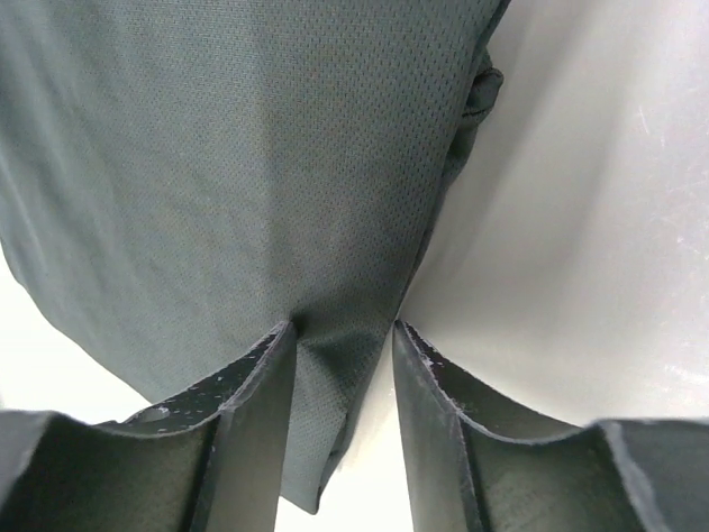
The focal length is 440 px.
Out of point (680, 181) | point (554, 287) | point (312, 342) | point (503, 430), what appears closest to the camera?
point (503, 430)

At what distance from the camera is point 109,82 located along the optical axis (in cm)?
15.2

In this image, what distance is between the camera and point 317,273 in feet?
0.45

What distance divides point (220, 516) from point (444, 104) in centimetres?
9.3

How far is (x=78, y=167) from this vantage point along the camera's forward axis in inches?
6.98

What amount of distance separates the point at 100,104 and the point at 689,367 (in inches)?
7.94

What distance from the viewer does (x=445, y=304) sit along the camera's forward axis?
0.453 feet

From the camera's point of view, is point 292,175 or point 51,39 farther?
point 51,39

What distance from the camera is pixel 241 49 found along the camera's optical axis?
12.1 centimetres

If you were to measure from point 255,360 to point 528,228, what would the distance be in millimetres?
79

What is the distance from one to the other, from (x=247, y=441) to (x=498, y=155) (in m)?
0.09

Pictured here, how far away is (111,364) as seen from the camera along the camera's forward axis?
21.7 cm

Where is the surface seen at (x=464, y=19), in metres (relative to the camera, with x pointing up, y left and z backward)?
(0.053, -0.023, -0.093)

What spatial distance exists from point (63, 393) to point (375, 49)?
0.33 metres

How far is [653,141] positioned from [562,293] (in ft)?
0.14

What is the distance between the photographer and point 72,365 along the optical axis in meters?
0.29

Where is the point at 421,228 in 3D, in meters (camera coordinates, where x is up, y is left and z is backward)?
(0.010, -0.018, -0.119)

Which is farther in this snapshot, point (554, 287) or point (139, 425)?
point (554, 287)

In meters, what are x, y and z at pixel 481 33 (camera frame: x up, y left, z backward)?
(0.050, -0.027, -0.094)

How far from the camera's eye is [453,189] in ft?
0.41

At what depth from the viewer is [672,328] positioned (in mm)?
109

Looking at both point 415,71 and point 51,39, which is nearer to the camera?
point 415,71

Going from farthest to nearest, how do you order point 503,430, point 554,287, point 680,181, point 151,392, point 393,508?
point 151,392 > point 393,508 > point 554,287 > point 680,181 > point 503,430
